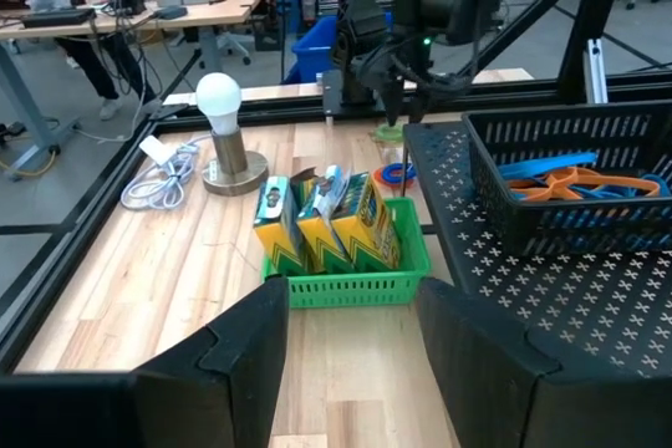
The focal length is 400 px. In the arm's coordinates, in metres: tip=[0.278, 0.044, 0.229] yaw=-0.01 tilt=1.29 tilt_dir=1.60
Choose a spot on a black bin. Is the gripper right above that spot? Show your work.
Black bin: pixel (591, 174)
Where the gripper would land: below the image
Offset right in the image ≈ 0.171 m
Offset up in the image ≈ 0.170 m
Image right, in the arm's axes = (cos(yaw), sin(yaw)) = (cos(-0.01), sin(-0.01)) = (1.000, -0.010)
Image up, in the arm's axes = (-sin(yaw), cos(yaw)) = (0.010, 1.000)
Move = offset right * image right + offset up * image up = 0.171 * (1.000, -0.010) + 0.170 * (0.010, 1.000) = (0.173, 0.168) m
Goal = tip + move = (0.278, 0.044) + (0.173, 0.168) = (0.451, 0.212) m
Length of the move = sqrt(0.173^2 + 0.168^2) = 0.241 m
Lined up (within 0.02 m)? 0.241 >= 0.02, so no
